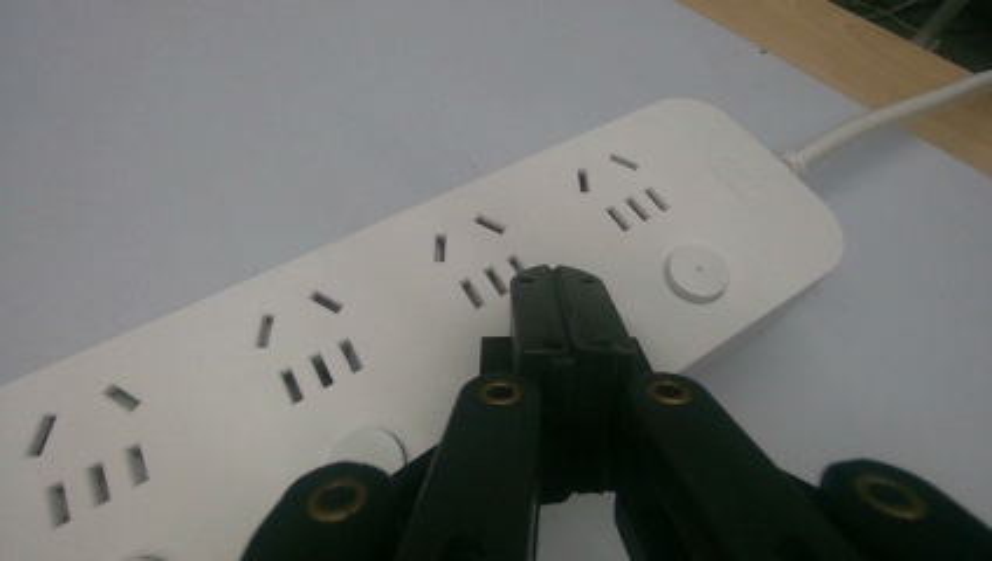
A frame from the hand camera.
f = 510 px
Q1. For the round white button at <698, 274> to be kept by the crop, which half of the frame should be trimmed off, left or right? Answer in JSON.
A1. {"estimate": "left"}

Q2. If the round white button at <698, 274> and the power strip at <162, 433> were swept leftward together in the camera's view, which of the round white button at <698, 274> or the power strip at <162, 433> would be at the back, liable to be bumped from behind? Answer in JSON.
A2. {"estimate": "the round white button"}

